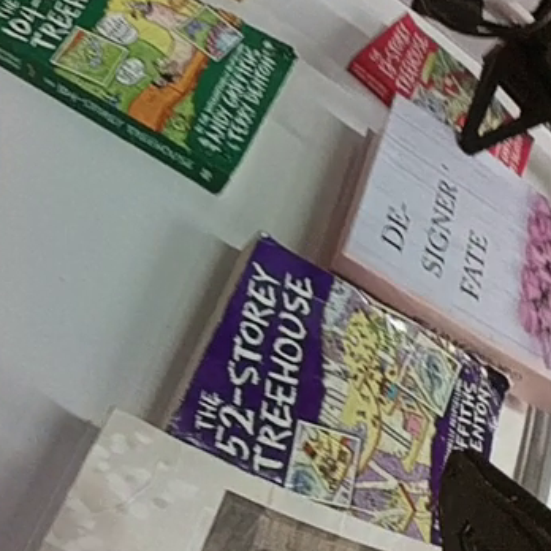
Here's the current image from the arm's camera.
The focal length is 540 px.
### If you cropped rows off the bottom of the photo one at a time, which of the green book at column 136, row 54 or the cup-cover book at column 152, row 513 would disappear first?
the cup-cover book

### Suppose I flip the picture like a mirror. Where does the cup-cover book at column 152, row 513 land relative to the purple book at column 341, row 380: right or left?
right

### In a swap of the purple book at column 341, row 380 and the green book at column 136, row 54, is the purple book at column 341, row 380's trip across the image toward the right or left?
left

